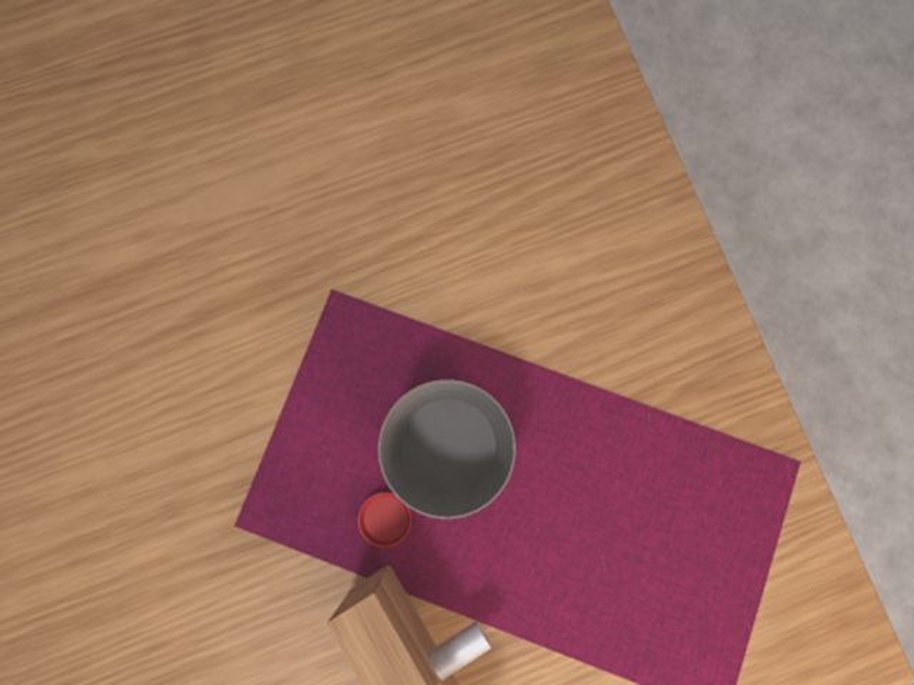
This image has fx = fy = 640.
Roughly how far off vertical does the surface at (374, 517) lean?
Approx. 90°.
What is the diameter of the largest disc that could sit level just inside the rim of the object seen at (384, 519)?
Approx. 5.3 cm.
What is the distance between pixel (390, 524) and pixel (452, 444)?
Approx. 10.6 cm.
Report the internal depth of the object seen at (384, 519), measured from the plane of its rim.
Approx. 1.0 cm.
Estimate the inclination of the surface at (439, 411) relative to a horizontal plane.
Approx. 0°.
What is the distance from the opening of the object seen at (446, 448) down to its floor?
Approx. 9.2 cm.
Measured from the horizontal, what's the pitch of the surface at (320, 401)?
Approx. 0°.
